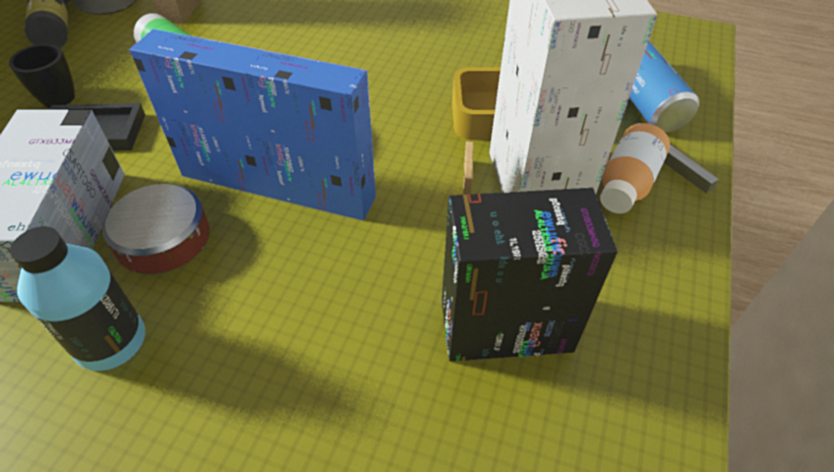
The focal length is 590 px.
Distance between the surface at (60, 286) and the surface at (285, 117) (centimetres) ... 21
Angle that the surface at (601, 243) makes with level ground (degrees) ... 0
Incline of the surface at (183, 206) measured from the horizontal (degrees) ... 0
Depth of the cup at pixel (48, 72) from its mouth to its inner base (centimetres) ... 5
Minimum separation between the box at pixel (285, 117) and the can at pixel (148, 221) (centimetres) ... 4
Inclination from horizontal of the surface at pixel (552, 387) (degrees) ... 0
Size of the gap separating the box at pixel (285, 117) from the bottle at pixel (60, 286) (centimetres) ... 16
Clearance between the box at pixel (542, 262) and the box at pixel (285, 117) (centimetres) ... 12
